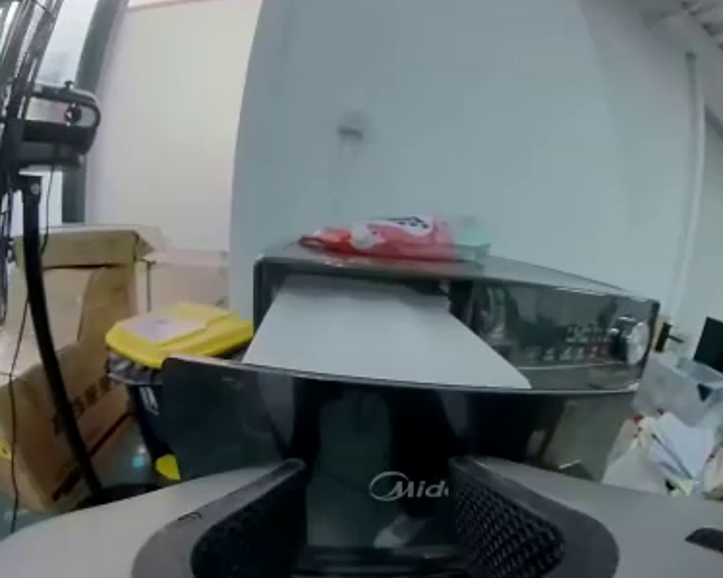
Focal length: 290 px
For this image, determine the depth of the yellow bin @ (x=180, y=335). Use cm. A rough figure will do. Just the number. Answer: 71
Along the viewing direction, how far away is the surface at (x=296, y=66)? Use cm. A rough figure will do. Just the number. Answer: 85
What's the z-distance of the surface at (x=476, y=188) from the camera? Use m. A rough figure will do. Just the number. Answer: 1.00
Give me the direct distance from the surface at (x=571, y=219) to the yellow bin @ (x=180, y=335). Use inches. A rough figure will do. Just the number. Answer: 59
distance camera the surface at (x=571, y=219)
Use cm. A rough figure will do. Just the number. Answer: 107
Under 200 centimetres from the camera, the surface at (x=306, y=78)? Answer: Yes.
